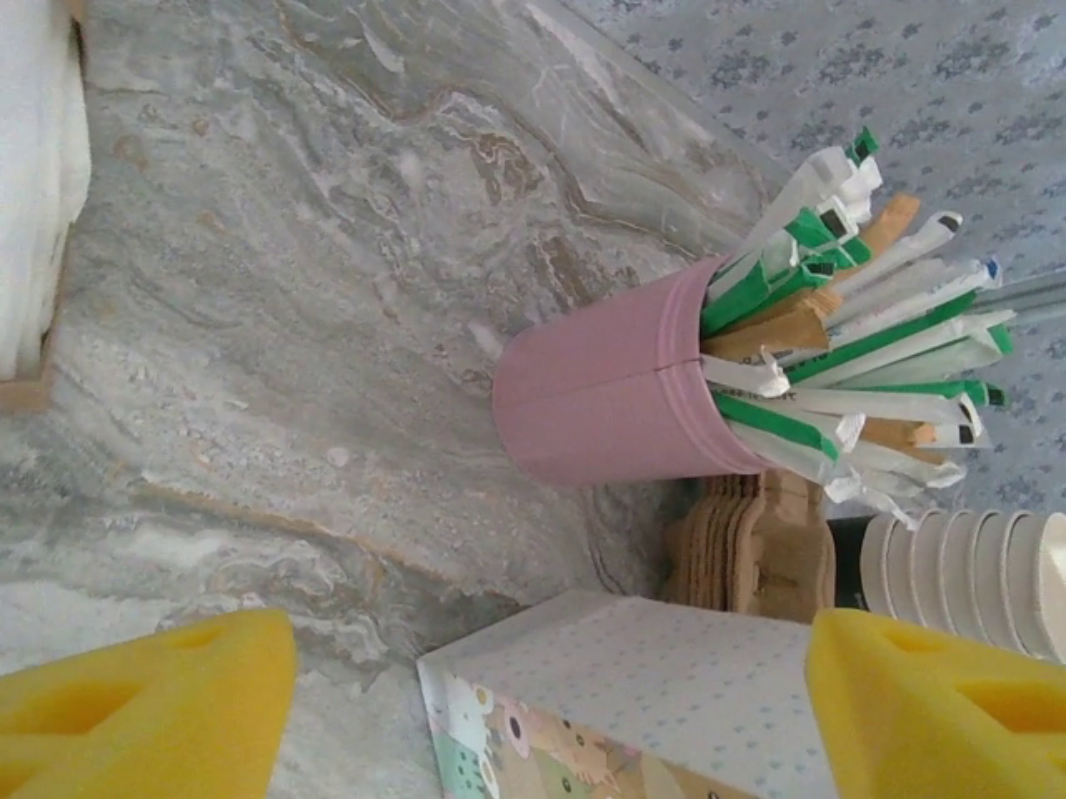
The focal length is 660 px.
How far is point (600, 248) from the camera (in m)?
0.462
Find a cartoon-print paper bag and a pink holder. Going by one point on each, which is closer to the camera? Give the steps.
Cartoon-print paper bag: pixel (597, 694), depth ≈ 24.9 cm
Pink holder: pixel (602, 398), depth ≈ 31.2 cm
Compare the depths: 24.9 < 31.2
Closer: cartoon-print paper bag
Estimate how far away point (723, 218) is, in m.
0.555
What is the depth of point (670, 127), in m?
0.530
